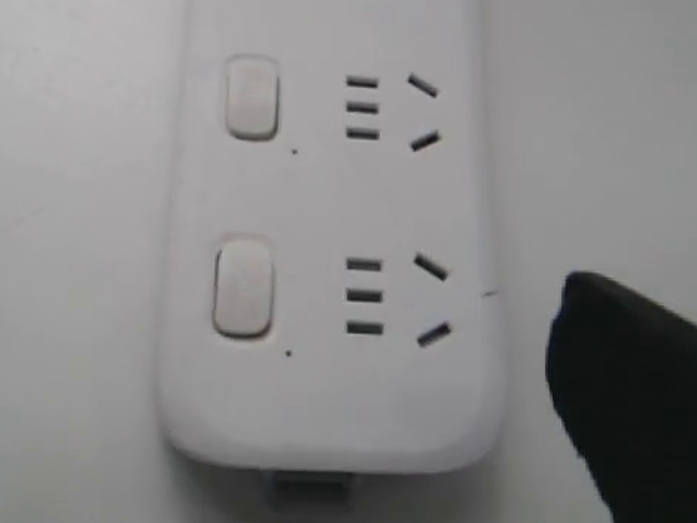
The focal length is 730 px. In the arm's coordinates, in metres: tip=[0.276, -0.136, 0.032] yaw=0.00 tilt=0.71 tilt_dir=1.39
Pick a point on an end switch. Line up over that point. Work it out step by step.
End switch: at (242, 288)
Spot straight below the gripper: (246, 362)
Gap right in the picture ≈ -0.001 m
Gap up in the picture ≈ 0.015 m
Picture right, in the arm's axes = (cos(yaw), sin(yaw)) = (cos(0.00), sin(0.00)) = (1.000, 0.000)
Picture up, in the arm's axes = (-sin(yaw), cos(yaw)) = (0.000, 1.000)
Move = gap right × picture right + gap up × picture up = -0.001 × (1.000, 0.000) + 0.015 × (0.000, 1.000) = (-0.001, 0.015) m
New position = tip + move = (0.276, -0.136) + (-0.001, 0.015) = (0.275, -0.121) m
Length of the move = √((-0.001)² + 0.015²) = 0.015 m
Lined up before moving (within 0.02 m)? 0.015 < 0.02, so yes
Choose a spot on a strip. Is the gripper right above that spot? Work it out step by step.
Strip: at (334, 207)
Spot straight below the gripper: (246, 362)
Gap right in the picture ≈ 0.019 m
Gap up in the picture ≈ 0.032 m
Picture right, in the arm's axes = (cos(yaw), sin(yaw)) = (cos(0.00), sin(0.00)) = (1.000, 0.000)
Picture up, in the arm's axes = (-sin(yaw), cos(yaw)) = (0.000, 1.000)
Move = gap right × picture right + gap up × picture up = 0.019 × (1.000, 0.000) + 0.032 × (0.000, 1.000) = (0.019, 0.032) m
New position = tip + move = (0.276, -0.136) + (0.019, 0.032) = (0.295, -0.104) m
Length of the move = √(0.019² + 0.032²) = 0.037 m
Lined up (within 0.02 m)? 0.037 ≥ 0.02, so no
